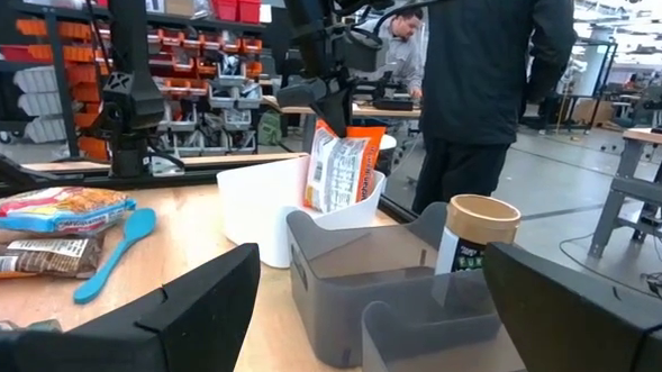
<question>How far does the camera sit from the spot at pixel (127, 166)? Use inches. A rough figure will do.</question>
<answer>about 23in</answer>
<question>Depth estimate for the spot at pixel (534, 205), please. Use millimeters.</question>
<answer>about 3104mm</answer>
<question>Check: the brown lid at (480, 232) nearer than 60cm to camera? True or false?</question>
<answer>true</answer>
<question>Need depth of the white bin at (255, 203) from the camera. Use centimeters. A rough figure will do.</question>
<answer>about 39cm</answer>
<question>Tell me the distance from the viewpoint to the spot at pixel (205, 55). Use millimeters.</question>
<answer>about 2155mm</answer>
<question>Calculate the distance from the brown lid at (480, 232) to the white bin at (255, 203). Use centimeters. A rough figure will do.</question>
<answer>about 22cm</answer>
